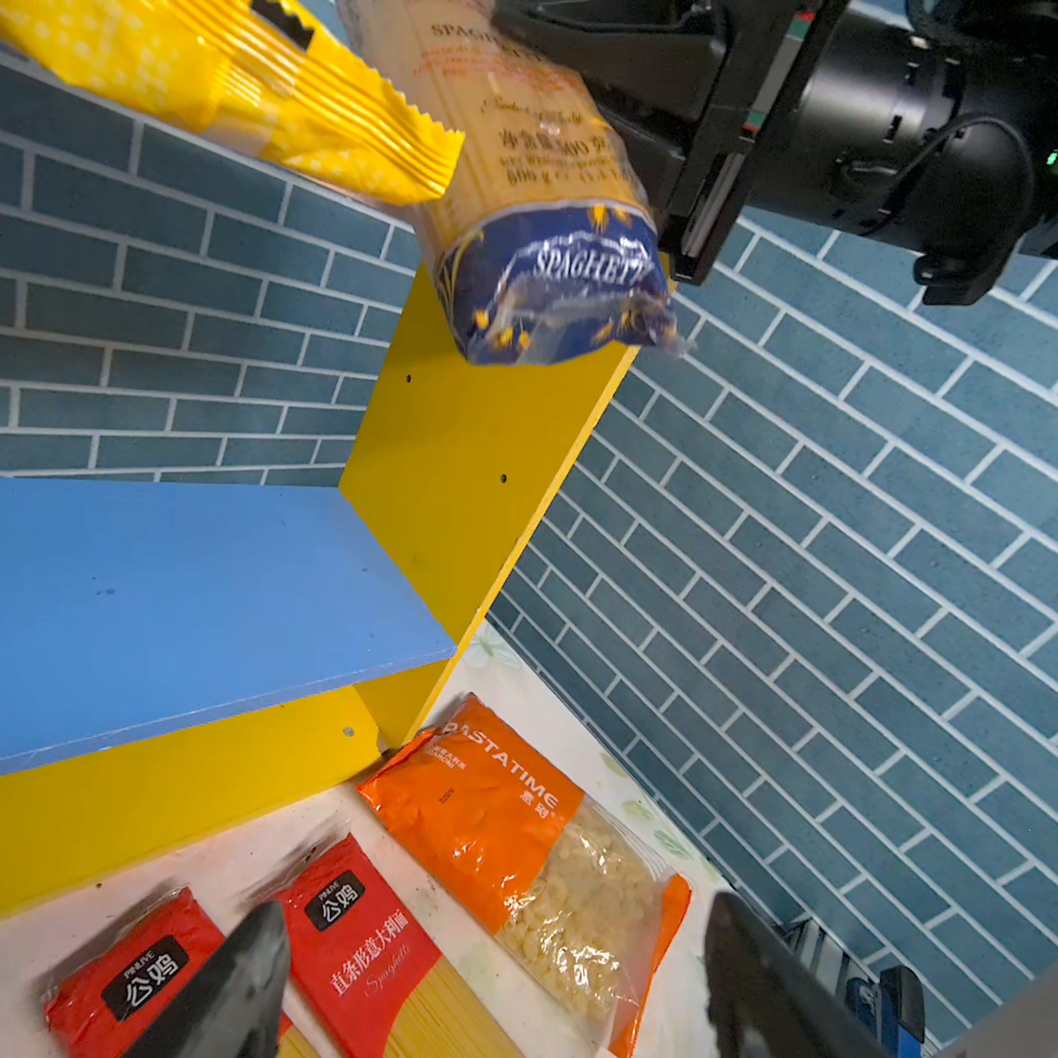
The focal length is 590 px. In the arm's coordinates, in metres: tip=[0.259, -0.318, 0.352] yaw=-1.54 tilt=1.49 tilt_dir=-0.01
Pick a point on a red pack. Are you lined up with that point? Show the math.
Red pack: at (112, 997)
Spot straight below the gripper: below the image
Gap right in the image ~ -0.060 m
Gap up in the image ~ 0.105 m
Image right, in the arm's axes = (cos(yaw), sin(yaw)) = (cos(-1.54), sin(-1.54)) = (0.031, -1.000)
Image up, in the arm's axes = (-sin(yaw), cos(yaw)) = (1.000, 0.031)
Move = gap right * image right + gap up * image up = -0.060 * (0.031, -1.000) + 0.105 * (1.000, 0.031) = (0.103, 0.063) m
Target = tip + move = (0.259, -0.318) + (0.103, 0.063) = (0.362, -0.255) m
Length of the move = sqrt(0.103**2 + 0.063**2) = 0.121 m
Lined up (within 0.02 m)? 0.121 >= 0.02, so no
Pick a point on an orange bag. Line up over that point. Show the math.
Orange bag: at (577, 897)
Spot straight below the gripper: below the image
Gap right in the image ~ 0.236 m
Gap up in the image ~ 0.225 m
Image right, in the arm's axes = (cos(yaw), sin(yaw)) = (cos(-1.54), sin(-1.54)) = (0.031, -1.000)
Image up, in the arm's axes = (-sin(yaw), cos(yaw)) = (1.000, 0.031)
Move = gap right * image right + gap up * image up = 0.236 * (0.031, -1.000) + 0.225 * (1.000, 0.031) = (0.232, -0.229) m
Target = tip + move = (0.259, -0.318) + (0.232, -0.229) = (0.491, -0.547) m
Length of the move = sqrt(0.232**2 + (-0.229)**2) = 0.326 m
Already lined up (within 0.02 m)? 0.326 >= 0.02, so no
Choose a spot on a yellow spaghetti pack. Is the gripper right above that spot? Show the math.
Yellow spaghetti pack: at (242, 71)
Spot straight below the gripper: below the image
Gap right in the image ~ -0.088 m
Gap up in the image ~ 0.083 m
Image right, in the arm's axes = (cos(yaw), sin(yaw)) = (cos(-1.54), sin(-1.54)) = (0.031, -1.000)
Image up, in the arm's axes = (-sin(yaw), cos(yaw)) = (1.000, 0.031)
Move = gap right * image right + gap up * image up = -0.088 * (0.031, -1.000) + 0.083 * (1.000, 0.031) = (0.080, 0.091) m
Target = tip + move = (0.259, -0.318) + (0.080, 0.091) = (0.339, -0.227) m
Length of the move = sqrt(0.080**2 + 0.091**2) = 0.121 m
Lined up (within 0.02 m)? 0.121 >= 0.02, so no
